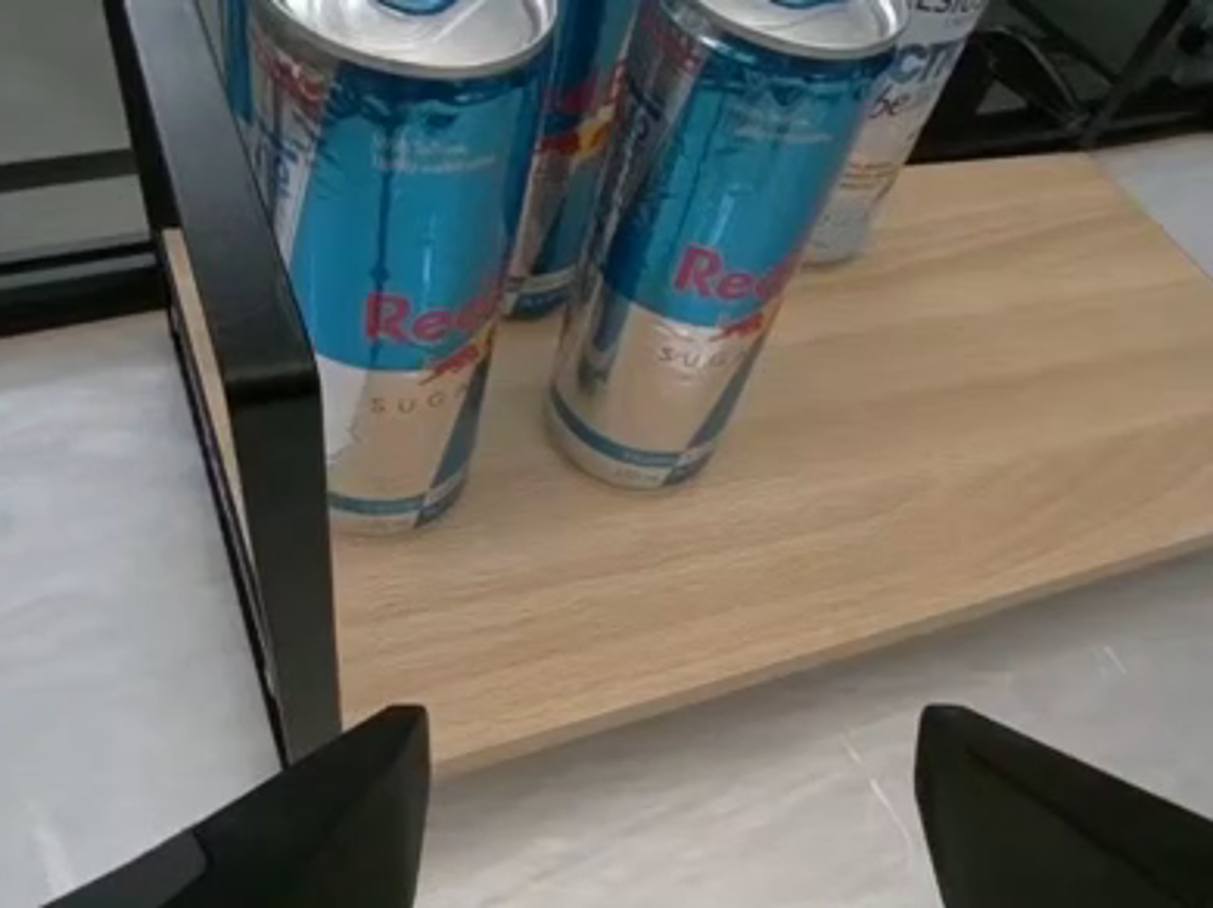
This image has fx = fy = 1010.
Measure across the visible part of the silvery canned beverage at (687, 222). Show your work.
Physical span ≈ 4.6 cm
Edges: (600, 195), (796, 256)
Apparent span = √((796 - 600)² + (256 - 195)²) = 205 px
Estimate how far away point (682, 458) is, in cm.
27.8
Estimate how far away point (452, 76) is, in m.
0.16
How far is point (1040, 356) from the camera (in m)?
0.36
